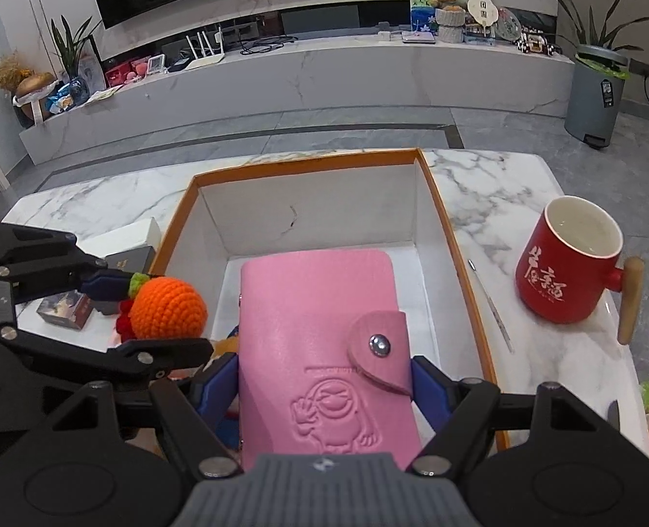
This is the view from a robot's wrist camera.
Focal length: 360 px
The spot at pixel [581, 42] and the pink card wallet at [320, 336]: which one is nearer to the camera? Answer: The spot at pixel [581, 42] and the pink card wallet at [320, 336] differ in depth, and the closer of them is the pink card wallet at [320, 336].
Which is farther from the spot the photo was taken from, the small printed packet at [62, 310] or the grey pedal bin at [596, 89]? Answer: Of the small printed packet at [62, 310] and the grey pedal bin at [596, 89], the one with the larger depth is the grey pedal bin.
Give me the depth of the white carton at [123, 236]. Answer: From the viewpoint of this photo, the white carton at [123, 236] is 44.1 cm away.
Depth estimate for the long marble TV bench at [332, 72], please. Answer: The camera depth at the long marble TV bench at [332, 72] is 151.9 cm.
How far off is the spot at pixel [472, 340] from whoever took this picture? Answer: In this image, the depth of the spot at pixel [472, 340] is roughly 19.9 cm.
